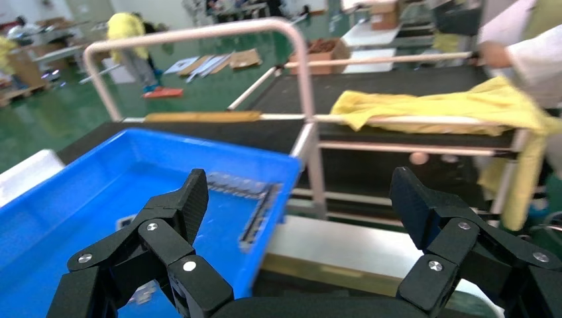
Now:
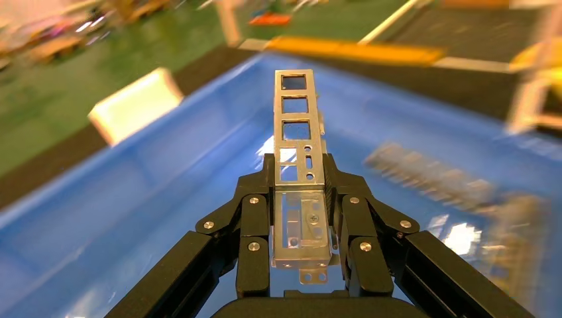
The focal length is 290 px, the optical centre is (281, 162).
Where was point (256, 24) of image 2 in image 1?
[151, 96]
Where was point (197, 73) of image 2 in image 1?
[82, 148]
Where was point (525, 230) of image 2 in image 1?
[275, 200]
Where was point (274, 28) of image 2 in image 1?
[168, 100]
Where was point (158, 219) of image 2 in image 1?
[52, 249]
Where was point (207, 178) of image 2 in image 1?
[91, 216]
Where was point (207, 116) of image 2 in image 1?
[86, 174]
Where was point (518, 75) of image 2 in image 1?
[303, 119]
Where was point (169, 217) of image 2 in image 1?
[61, 245]
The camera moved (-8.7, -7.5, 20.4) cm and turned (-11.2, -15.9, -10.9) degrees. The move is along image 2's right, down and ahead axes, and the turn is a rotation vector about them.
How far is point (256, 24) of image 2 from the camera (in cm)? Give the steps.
Match in image 1: (151, 96)
Lens distortion: small
Without the rotation = (151, 96) rotated by (11.2, 15.9, 10.9) degrees = (253, 24)
Disparity in x = 253 − 256 = -3 px, too small to triangulate
Estimated depth ≈ 386.1 cm
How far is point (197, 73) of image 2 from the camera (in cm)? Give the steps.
Match in image 1: (82, 148)
Lens distortion: small
Without the rotation = (82, 148) rotated by (11.2, 15.9, 10.9) degrees = (189, 68)
Disparity in x = 189 − 197 = -8 px, too small to triangulate
Estimated depth ≈ 62.6 cm
